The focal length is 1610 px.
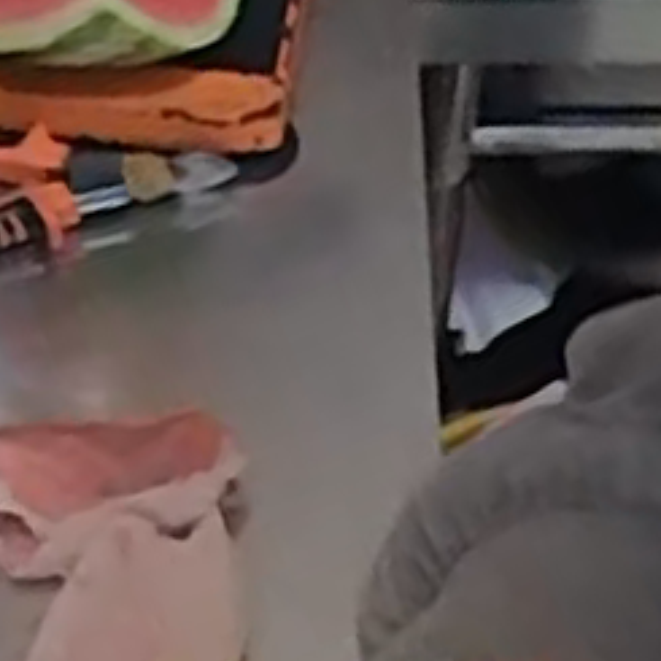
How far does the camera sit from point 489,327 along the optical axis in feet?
4.629

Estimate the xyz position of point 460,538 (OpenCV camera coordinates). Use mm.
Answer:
(25, 41, 312)

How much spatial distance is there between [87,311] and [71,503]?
0.134 m

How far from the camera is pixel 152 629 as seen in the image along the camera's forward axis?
562 millimetres

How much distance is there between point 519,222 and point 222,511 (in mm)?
822

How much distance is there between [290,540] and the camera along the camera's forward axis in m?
0.814

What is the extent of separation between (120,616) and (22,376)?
0.584ft

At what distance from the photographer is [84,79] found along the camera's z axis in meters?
0.680

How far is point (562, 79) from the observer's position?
0.903 meters

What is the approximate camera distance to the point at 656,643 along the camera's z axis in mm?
262

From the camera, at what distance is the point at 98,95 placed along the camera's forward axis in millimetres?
683

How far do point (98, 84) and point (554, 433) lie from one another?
424mm

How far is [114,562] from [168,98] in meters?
0.214

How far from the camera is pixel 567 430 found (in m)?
0.298

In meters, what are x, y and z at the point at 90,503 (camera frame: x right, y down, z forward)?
(-0.089, 0.064, 0.594)

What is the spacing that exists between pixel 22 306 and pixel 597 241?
77.6 centimetres

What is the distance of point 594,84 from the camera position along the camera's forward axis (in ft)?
2.957

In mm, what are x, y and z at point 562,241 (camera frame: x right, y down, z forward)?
(197, -75, 1372)
